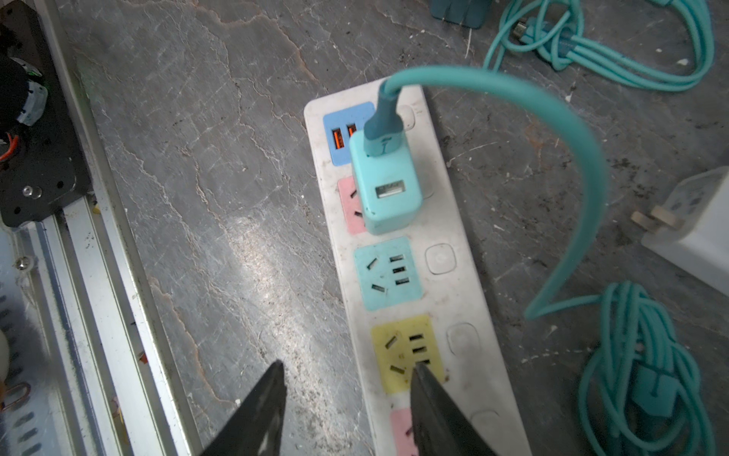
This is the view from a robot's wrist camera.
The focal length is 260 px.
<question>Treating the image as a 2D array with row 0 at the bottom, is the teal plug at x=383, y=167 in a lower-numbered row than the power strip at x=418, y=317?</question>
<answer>no</answer>
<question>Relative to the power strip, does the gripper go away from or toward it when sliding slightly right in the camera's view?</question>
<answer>toward</answer>
